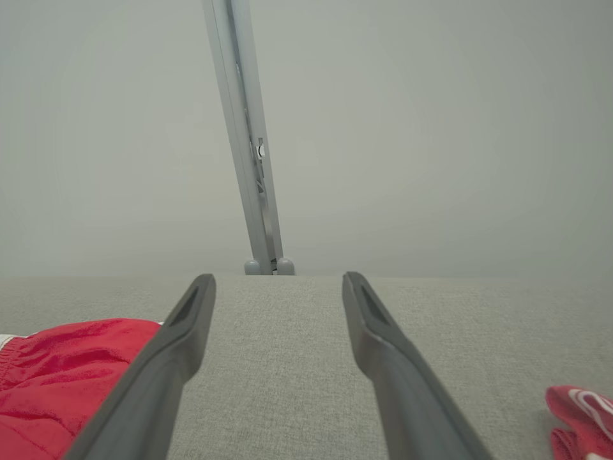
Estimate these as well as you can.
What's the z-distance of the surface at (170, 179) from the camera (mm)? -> 670 mm
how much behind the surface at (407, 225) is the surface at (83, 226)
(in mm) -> 137 mm
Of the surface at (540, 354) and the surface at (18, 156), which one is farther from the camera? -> The surface at (18, 156)
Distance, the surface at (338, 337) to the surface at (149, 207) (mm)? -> 598 mm
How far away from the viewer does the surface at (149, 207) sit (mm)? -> 706 mm
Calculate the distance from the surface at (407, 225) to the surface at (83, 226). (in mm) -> 785 mm
